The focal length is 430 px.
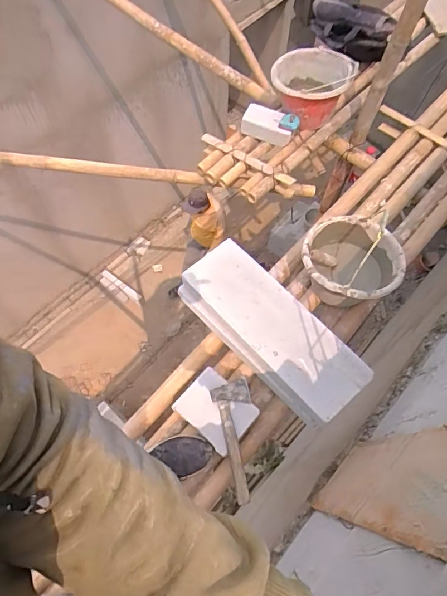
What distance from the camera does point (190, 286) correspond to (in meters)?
1.314

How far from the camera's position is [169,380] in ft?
4.499

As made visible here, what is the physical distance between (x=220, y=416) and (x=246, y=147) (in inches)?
43.90

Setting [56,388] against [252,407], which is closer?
[56,388]

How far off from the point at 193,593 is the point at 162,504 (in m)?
0.057

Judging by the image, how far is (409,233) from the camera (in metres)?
1.565

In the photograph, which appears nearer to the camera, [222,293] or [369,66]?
[222,293]

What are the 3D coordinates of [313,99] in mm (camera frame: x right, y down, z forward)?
(342, -754, 1637)

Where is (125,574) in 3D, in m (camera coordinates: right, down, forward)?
(-0.065, 0.183, 0.285)

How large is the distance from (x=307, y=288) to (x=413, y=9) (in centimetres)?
92.4

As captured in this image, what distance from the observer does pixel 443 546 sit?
537 mm

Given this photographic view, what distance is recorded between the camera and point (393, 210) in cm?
165.2

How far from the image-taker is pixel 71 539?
0.271 metres

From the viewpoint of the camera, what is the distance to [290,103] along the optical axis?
165.1 cm

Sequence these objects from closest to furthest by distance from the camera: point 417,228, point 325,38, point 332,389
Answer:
1. point 332,389
2. point 417,228
3. point 325,38

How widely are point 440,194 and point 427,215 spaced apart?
13.3cm

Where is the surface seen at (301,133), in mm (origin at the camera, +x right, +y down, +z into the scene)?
(314, -658, 1728)

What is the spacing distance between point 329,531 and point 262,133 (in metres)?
1.441

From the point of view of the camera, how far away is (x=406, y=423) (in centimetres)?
113.0

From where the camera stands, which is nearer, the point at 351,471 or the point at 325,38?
the point at 351,471

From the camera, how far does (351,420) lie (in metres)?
2.353

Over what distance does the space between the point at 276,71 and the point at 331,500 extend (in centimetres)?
159.0

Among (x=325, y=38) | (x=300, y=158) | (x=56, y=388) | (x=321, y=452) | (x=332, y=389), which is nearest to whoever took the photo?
(x=56, y=388)
